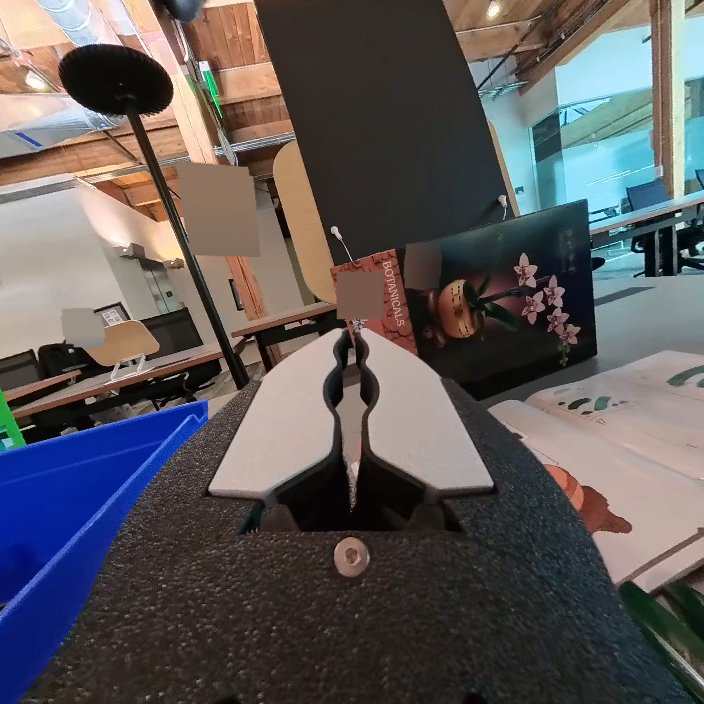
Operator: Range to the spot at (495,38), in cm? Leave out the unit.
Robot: 384.1
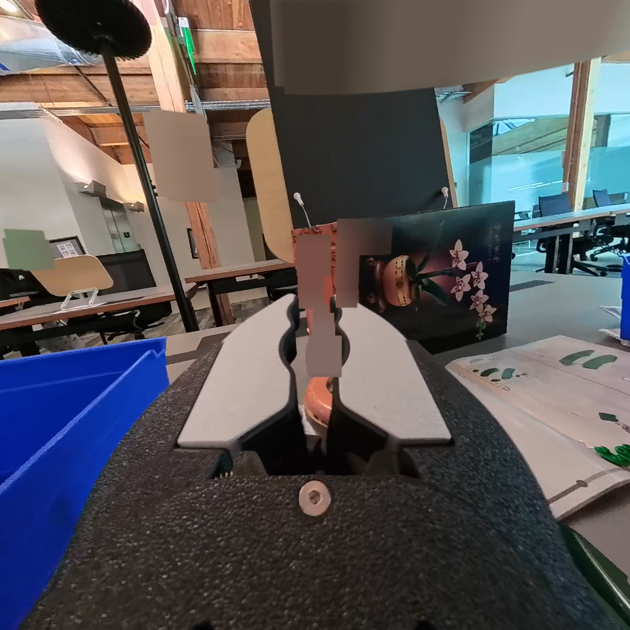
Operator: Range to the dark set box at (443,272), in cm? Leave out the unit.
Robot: 33.9
